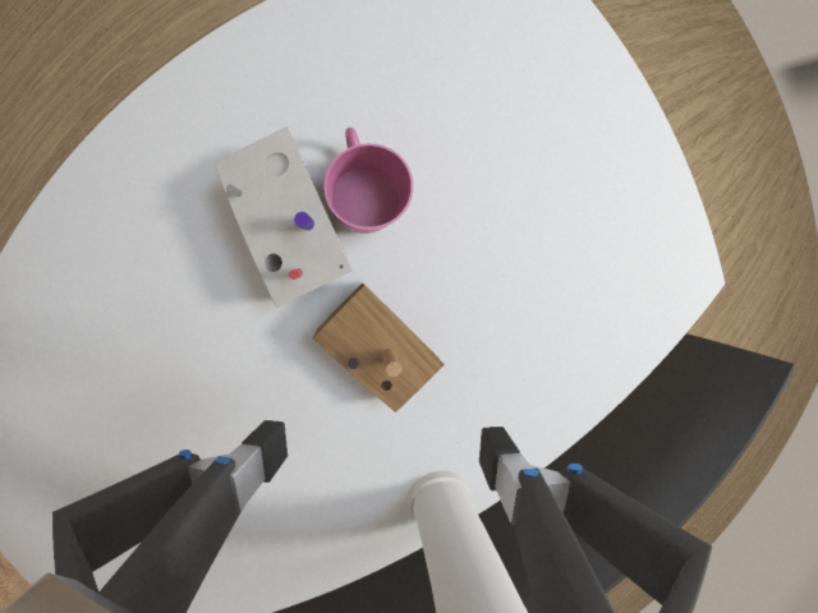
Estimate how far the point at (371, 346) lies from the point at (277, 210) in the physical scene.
16.7 cm

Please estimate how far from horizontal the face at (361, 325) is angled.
0°

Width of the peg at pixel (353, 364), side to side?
1.1 cm

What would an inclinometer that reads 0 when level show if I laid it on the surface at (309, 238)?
1°

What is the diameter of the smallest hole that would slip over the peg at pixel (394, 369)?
1.5 cm

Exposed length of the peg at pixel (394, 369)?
4.7 cm

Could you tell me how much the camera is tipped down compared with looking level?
78°

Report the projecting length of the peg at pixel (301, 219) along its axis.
4.2 cm

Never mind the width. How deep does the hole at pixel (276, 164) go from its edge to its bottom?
0.5 cm

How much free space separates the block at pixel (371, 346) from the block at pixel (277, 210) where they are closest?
2.0 cm

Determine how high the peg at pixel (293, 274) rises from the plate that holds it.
2.9 cm

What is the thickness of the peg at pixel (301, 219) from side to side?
1.3 cm

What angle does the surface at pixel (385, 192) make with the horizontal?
0°

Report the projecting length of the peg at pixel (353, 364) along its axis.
0.6 cm

